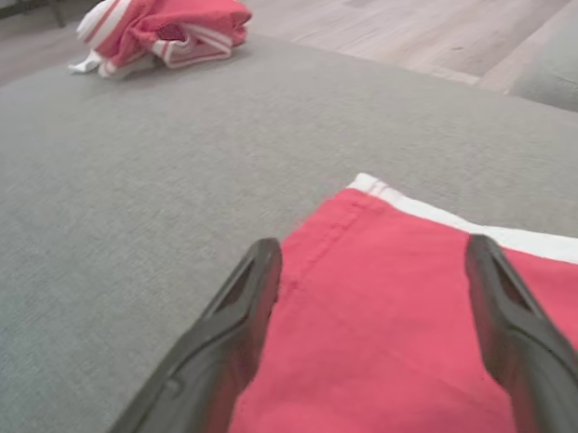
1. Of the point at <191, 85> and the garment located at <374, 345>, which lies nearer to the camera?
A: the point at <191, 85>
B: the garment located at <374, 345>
B
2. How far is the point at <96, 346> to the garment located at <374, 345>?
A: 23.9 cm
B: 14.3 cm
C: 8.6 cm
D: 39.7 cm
B
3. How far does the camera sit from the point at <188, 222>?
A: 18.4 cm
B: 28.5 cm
B
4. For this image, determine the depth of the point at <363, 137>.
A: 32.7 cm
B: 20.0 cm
A
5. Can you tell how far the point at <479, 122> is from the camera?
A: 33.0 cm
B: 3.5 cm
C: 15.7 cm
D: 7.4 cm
A
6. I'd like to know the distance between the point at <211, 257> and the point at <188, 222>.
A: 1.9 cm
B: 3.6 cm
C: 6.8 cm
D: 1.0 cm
B
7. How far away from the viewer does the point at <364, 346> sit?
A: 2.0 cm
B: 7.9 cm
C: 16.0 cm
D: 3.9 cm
C
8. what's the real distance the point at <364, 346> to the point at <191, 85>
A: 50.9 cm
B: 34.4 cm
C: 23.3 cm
B
